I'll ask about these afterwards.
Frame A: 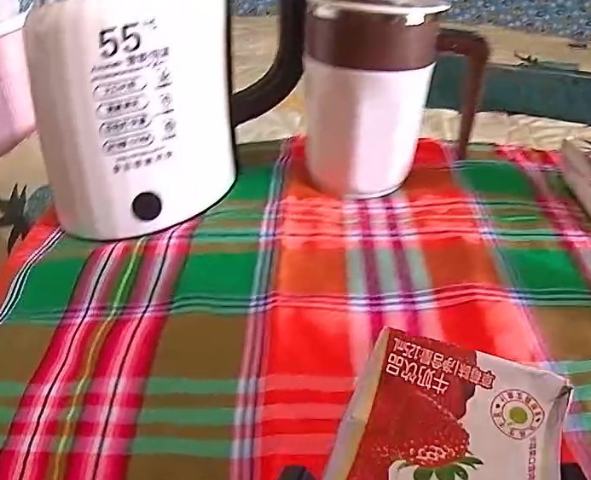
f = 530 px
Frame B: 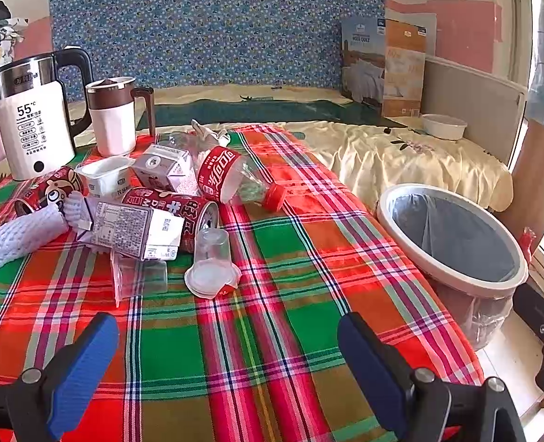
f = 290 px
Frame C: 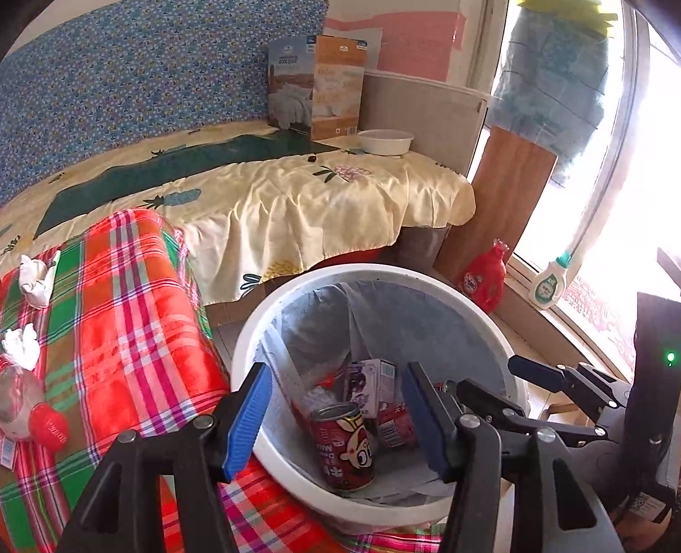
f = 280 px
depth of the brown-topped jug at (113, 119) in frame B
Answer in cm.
40.9 centimeters
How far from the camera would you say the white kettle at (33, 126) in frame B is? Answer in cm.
33.9 centimeters
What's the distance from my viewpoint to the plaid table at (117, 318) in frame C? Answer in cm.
18.7 centimeters
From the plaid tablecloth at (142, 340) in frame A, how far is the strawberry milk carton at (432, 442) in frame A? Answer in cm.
17.8 centimeters
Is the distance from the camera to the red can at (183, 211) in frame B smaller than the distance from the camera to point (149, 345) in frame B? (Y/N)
N
